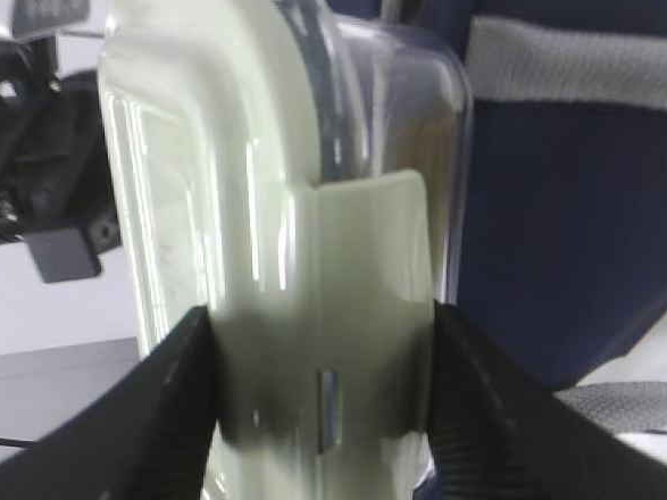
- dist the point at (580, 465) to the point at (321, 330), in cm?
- 4.0 cm
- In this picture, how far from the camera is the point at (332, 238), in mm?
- 84 mm
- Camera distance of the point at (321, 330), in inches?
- 3.5 in
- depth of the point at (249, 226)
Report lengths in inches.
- 3.6 in
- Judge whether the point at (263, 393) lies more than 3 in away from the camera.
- yes
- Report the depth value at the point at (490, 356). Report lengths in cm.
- 9.4 cm
